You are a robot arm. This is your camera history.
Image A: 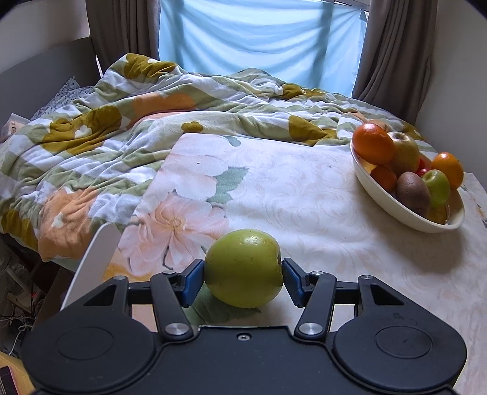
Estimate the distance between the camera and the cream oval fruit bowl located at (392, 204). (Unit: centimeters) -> 19.9 cm
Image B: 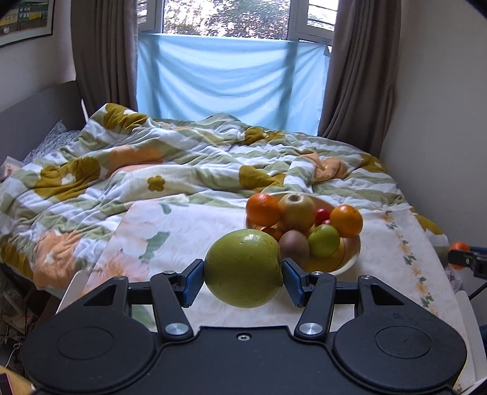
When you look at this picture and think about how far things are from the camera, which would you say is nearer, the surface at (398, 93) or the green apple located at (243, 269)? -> the green apple located at (243, 269)
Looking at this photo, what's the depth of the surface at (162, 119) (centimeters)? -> 126.0 cm
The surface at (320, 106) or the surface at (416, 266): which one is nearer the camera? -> the surface at (416, 266)
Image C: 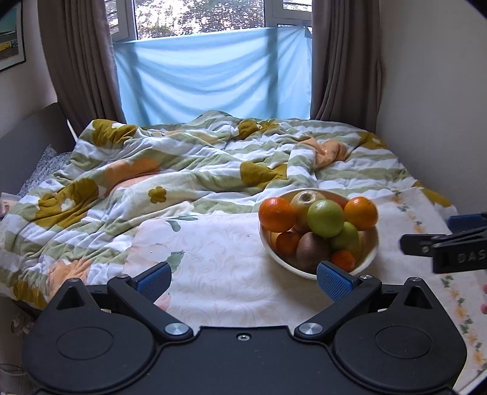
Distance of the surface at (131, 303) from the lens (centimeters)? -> 7.2 cm
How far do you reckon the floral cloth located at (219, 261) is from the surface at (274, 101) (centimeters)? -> 137.4 cm
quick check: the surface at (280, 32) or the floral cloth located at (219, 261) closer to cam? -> the floral cloth located at (219, 261)
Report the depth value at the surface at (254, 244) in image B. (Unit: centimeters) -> 13.1 cm
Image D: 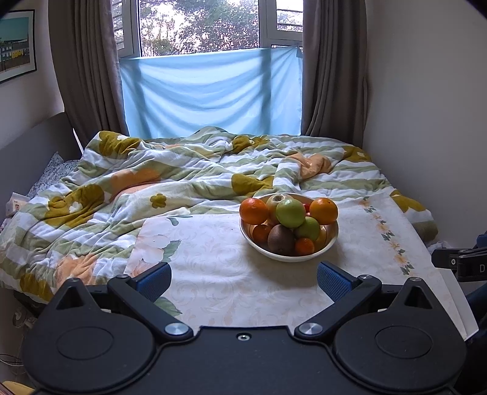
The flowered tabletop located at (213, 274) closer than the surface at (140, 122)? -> yes
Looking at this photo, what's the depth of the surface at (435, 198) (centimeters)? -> 75.9 cm
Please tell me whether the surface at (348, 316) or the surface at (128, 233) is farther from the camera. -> the surface at (128, 233)
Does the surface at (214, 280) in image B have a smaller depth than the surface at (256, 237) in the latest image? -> yes
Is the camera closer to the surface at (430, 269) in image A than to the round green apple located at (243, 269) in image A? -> no
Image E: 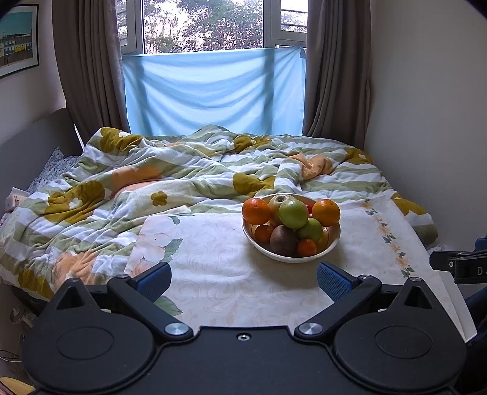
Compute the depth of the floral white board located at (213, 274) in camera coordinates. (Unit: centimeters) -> 38.9 cm
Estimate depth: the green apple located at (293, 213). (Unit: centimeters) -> 39.3 cm
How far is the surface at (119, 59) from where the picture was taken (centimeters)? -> 104.3 cm
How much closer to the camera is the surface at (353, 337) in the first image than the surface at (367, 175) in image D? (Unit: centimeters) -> 90.7 cm
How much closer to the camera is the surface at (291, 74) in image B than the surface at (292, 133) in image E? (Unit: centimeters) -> 36.4 cm
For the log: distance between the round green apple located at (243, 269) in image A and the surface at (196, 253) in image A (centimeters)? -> 7.3 cm
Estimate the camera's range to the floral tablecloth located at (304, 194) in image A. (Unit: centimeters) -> 24.1 cm
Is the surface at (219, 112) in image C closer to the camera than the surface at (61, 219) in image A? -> no
